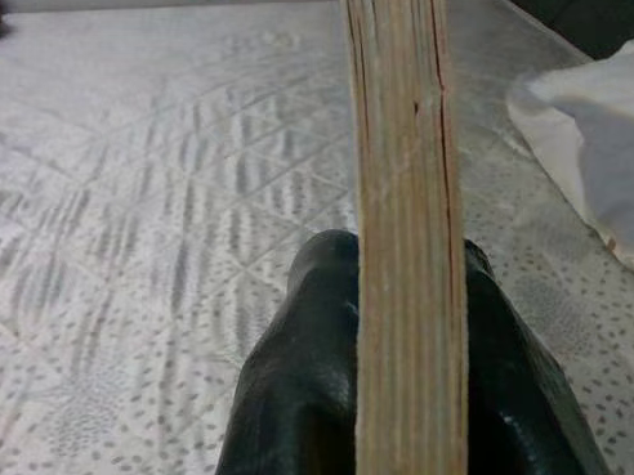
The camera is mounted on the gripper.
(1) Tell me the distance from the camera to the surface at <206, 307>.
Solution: About 53.8 centimetres
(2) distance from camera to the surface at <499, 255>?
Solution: About 59.2 centimetres
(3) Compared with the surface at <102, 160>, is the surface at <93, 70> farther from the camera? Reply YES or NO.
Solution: YES
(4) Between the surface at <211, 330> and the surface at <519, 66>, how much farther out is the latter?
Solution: About 48.6 centimetres
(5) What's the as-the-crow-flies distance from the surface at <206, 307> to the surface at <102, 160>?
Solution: About 34.7 centimetres
